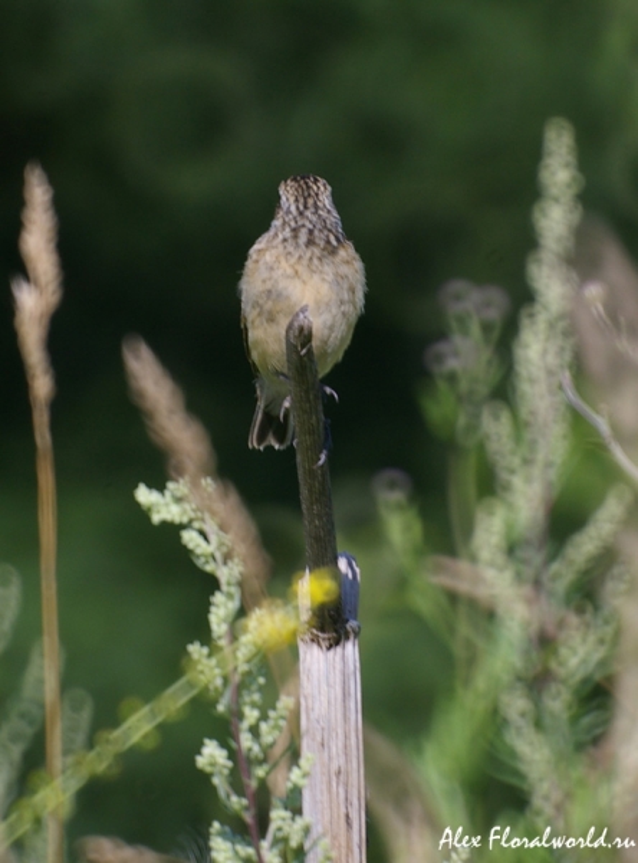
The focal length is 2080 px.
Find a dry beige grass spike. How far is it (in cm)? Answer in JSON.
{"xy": [38, 282], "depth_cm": 78.8}
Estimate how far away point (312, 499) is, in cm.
66.2
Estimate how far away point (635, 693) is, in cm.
78.8
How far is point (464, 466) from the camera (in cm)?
98.0
